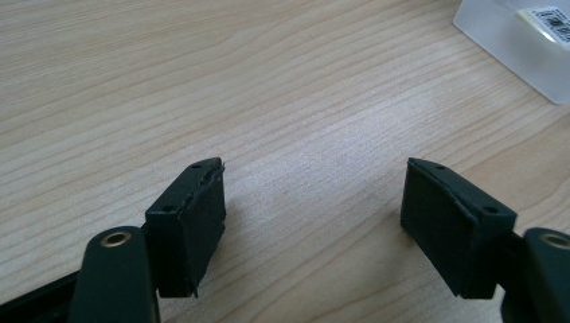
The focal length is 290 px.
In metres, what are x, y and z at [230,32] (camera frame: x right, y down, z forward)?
(-0.030, -0.070, 0.159)

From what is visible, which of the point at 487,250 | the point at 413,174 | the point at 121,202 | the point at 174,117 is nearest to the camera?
the point at 487,250

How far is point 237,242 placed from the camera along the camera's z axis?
102mm

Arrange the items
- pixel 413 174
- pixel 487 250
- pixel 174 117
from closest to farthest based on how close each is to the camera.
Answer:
pixel 487 250
pixel 413 174
pixel 174 117

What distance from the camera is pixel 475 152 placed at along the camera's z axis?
12.1cm

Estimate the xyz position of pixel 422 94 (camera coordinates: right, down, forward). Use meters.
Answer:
(0.065, -0.031, 0.137)

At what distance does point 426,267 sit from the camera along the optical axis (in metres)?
0.098

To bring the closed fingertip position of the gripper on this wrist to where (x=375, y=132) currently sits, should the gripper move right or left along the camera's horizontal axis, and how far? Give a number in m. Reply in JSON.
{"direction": "right", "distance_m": 0.029}

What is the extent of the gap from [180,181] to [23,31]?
0.526 feet

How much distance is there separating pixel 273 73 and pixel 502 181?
109mm

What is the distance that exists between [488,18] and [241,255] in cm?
16.3

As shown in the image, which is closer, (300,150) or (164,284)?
(164,284)

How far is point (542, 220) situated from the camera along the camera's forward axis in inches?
4.18

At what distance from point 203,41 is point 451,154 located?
13.3cm

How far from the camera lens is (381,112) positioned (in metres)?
0.131

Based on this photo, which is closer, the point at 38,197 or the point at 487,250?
the point at 487,250

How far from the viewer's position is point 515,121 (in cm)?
12.9

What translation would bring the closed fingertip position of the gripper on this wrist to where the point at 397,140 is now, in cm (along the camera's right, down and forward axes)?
(3.8, -1.6, 1.0)

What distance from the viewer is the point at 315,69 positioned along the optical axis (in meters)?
0.145

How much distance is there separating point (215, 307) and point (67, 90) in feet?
0.403

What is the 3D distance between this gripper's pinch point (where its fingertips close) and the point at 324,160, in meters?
0.011

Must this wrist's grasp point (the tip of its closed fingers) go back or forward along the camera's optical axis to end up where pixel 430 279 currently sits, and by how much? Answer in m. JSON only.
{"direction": "back", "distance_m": 0.017}

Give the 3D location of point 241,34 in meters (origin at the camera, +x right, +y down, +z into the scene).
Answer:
(-0.024, -0.069, 0.158)

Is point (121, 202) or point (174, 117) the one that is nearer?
point (121, 202)

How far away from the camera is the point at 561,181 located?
114 millimetres

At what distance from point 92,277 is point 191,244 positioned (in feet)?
0.067

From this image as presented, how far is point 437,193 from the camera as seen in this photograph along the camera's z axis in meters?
0.073
